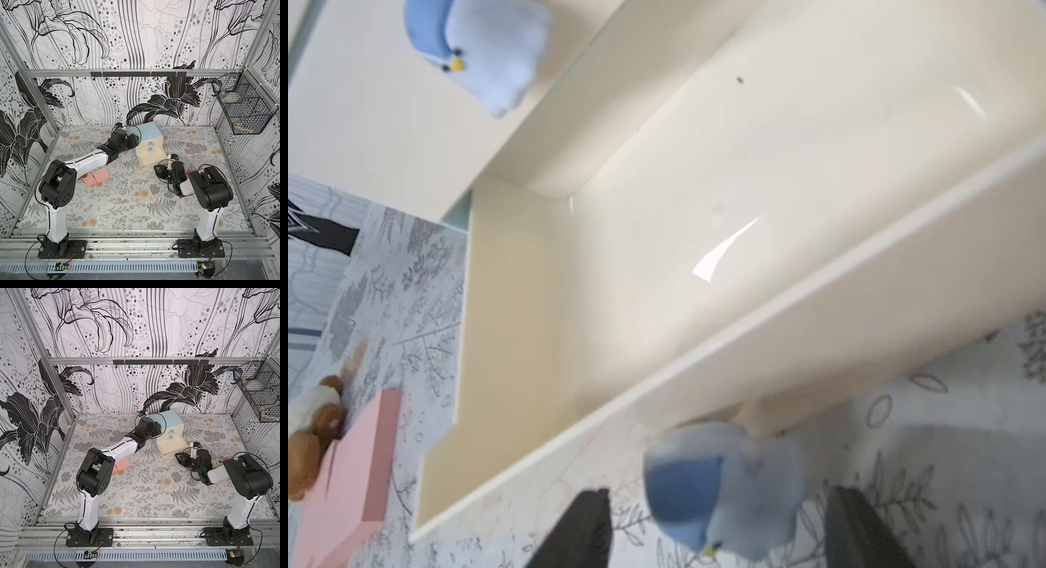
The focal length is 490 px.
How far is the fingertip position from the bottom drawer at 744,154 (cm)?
The fingertips are 9.6cm from the bottom drawer at 744,154.
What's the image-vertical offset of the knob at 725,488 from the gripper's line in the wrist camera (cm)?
Moving 1.1cm up aligns it.
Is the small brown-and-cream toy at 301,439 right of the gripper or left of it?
Left, no doubt.
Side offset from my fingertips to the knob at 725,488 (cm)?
Should be 0.1cm to the right.
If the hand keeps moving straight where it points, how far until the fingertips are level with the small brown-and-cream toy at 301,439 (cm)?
That'd be 20.1cm.
